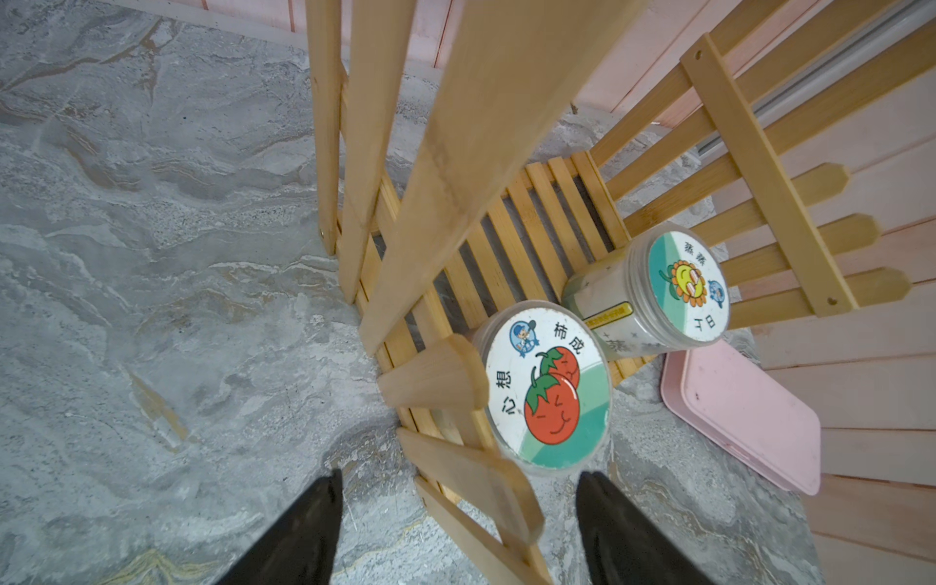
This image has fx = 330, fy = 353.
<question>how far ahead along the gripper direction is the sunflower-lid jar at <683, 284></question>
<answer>5.3 inches.</answer>
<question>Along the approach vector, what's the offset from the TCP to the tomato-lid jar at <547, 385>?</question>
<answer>2.6 inches.</answer>
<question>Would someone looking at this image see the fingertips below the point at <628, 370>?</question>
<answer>Yes.</answer>
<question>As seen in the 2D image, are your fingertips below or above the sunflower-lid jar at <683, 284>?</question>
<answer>Below.</answer>
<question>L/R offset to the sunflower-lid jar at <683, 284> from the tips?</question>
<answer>Right 5.8 inches.</answer>
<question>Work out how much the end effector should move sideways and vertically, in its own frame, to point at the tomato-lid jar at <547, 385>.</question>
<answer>Right 1.7 inches / down 0.9 inches.</answer>
